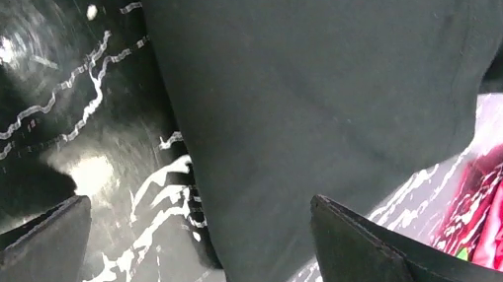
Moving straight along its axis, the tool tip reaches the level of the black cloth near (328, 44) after 4 in.
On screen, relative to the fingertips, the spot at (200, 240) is lower.
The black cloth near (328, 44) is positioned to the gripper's right.
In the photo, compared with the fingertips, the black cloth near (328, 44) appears higher.
